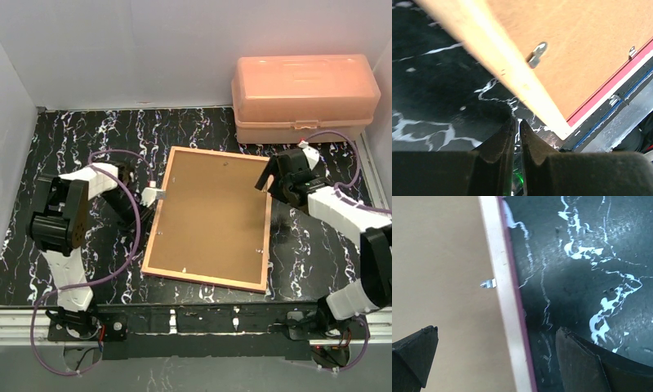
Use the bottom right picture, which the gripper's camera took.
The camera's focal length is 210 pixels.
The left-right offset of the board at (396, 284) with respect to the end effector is 12 cm to the left.
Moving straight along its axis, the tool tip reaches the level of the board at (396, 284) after 9 cm.
